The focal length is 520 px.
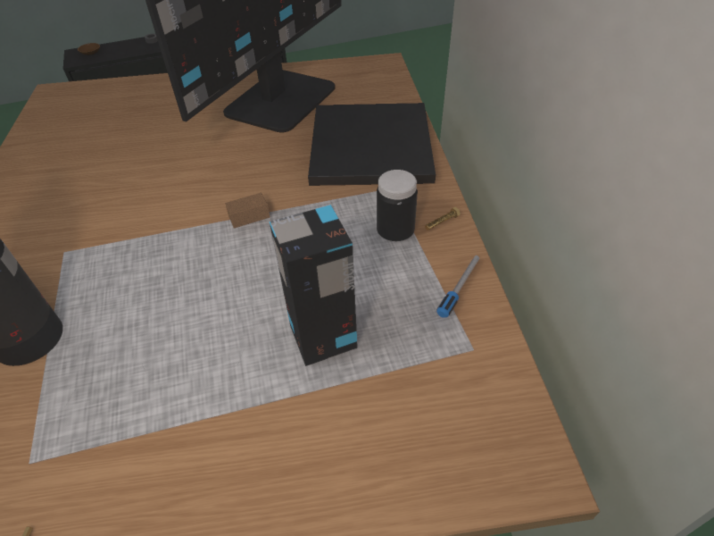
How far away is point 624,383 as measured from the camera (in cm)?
69.0

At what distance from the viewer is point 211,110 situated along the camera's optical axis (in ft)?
3.634

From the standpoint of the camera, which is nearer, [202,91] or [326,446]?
[326,446]

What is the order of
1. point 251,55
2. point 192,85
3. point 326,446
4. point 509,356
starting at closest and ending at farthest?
point 326,446 < point 509,356 < point 192,85 < point 251,55

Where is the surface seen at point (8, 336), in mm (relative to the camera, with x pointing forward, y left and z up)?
(636, 430, -84)

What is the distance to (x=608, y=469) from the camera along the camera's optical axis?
2.487 ft

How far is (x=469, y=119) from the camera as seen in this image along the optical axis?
119.9 centimetres

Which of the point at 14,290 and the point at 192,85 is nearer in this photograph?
the point at 14,290

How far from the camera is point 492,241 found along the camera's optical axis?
3.754 feet

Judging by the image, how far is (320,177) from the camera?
0.906 metres

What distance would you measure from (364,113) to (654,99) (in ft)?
1.919

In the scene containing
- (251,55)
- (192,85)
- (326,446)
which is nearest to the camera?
(326,446)

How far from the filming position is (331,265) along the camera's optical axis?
549 mm

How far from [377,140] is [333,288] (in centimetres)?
48.3

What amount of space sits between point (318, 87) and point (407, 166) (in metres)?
0.359

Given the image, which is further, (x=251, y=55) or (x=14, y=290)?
(x=251, y=55)

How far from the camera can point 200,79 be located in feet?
2.888

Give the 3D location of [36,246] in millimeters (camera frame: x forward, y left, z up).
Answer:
(832, 518, 35)

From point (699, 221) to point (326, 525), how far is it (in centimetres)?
49.2

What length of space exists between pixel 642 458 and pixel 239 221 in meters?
0.671

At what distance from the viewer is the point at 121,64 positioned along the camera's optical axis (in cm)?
203.1

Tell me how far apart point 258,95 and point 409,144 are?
0.382m

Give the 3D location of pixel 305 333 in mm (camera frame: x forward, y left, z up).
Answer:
(614, 61, -78)
